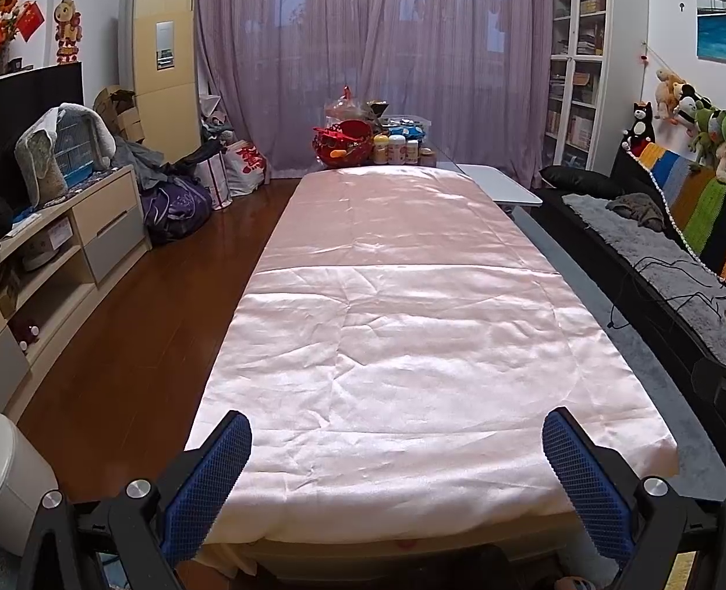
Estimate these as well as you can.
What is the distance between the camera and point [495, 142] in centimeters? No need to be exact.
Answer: About 231 centimetres from the camera.
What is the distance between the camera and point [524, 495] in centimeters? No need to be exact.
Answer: About 26 centimetres from the camera.
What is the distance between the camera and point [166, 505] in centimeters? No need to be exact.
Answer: About 6 centimetres from the camera.
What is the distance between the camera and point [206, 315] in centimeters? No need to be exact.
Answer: About 119 centimetres from the camera.
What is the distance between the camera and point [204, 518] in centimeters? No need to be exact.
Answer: About 7 centimetres from the camera.
